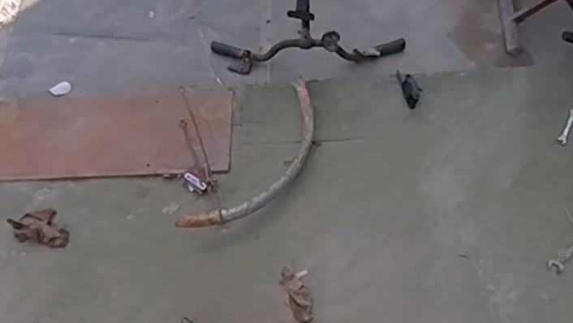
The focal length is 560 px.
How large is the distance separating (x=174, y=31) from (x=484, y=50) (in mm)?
879

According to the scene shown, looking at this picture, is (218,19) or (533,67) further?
(218,19)

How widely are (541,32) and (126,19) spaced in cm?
117.3

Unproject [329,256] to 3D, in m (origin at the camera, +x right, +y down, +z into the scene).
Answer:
(0.103, 0.224, 1.316)

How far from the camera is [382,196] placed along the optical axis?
4.442 feet

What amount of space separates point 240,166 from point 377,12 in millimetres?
596

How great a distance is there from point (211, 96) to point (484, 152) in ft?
2.360

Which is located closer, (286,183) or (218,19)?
(286,183)

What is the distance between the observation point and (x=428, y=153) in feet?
4.539

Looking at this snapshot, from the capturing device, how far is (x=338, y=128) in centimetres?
142.7

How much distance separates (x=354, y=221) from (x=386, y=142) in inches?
8.83

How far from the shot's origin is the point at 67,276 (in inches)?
53.04

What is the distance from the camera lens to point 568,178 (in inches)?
52.52

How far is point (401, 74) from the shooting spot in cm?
148.6

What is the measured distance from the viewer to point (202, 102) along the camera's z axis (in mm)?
1495

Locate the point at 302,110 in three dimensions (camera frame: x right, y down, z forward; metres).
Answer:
(0.041, -0.133, 1.454)

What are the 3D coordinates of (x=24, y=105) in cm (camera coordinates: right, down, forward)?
(-73.9, -15.7, 156.9)

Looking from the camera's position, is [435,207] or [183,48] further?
[183,48]

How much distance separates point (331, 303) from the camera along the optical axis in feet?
4.117

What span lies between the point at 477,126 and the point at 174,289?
2.782 ft

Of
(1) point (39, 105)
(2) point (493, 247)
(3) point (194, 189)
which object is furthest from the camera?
(1) point (39, 105)

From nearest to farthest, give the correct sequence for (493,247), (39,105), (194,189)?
(493,247), (194,189), (39,105)

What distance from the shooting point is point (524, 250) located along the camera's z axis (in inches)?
49.91
